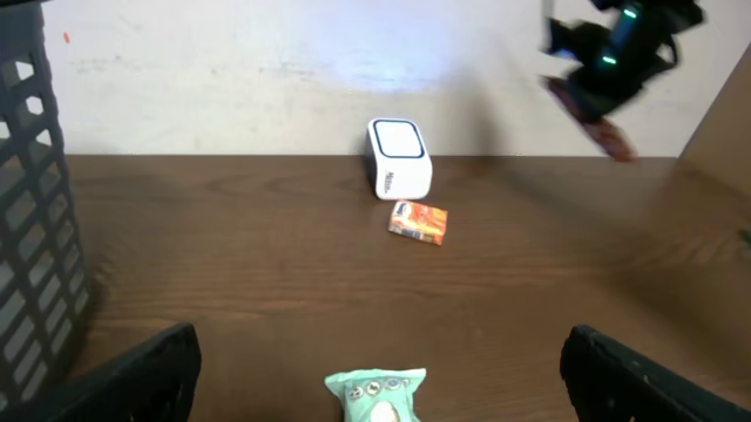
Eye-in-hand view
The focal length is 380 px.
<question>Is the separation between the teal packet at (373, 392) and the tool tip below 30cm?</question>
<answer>Yep</answer>
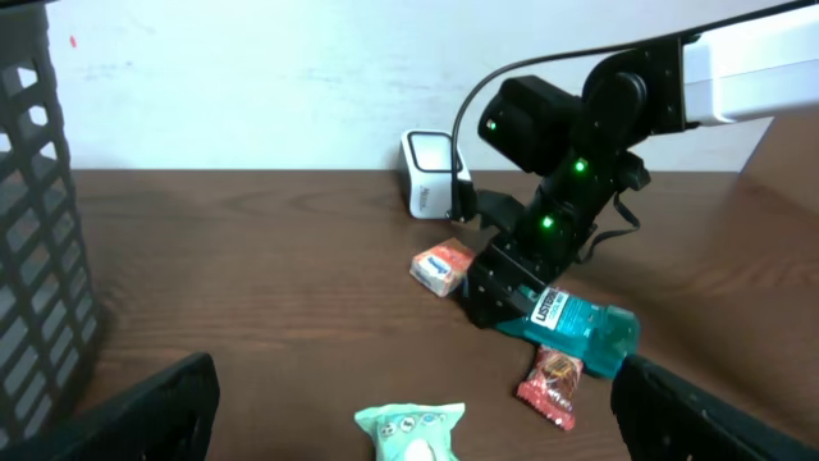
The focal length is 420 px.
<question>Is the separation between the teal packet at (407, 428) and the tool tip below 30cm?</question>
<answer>Yep</answer>
